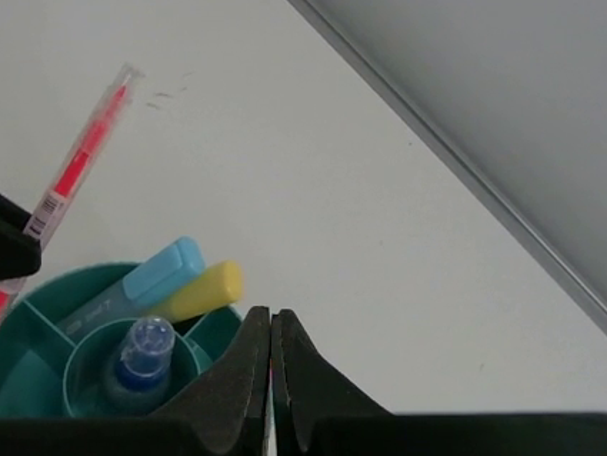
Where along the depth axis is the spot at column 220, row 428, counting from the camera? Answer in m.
0.074

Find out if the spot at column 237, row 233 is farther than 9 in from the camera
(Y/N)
Y

